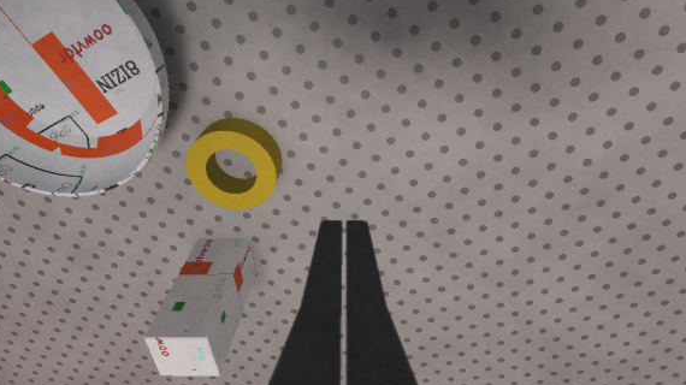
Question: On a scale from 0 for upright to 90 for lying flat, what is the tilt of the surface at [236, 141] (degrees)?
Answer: 90°

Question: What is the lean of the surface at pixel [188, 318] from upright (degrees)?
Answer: 0°

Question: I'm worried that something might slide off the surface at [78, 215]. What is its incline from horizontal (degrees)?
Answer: 0°

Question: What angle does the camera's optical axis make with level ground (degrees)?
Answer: 57°

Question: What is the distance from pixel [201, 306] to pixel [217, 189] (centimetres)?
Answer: 7.3cm

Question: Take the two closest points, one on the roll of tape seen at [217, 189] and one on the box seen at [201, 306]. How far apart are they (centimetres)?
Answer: 3.8cm

